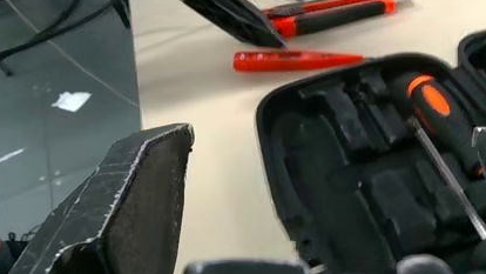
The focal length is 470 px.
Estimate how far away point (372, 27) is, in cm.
41.3
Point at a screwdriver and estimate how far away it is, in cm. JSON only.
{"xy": [414, 89], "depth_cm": 30.9}
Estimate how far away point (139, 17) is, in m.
0.47
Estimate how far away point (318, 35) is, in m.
0.41
